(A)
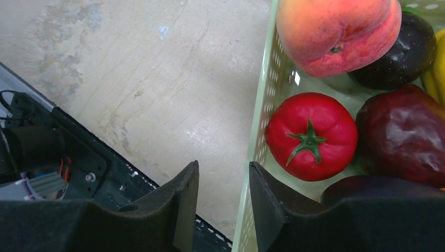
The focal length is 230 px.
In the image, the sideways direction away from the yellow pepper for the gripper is left.
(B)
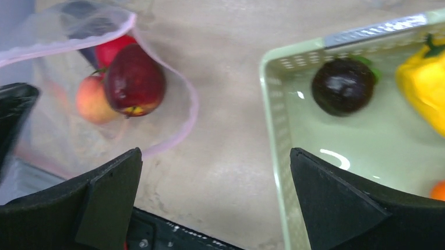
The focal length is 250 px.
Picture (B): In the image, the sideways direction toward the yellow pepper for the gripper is right.
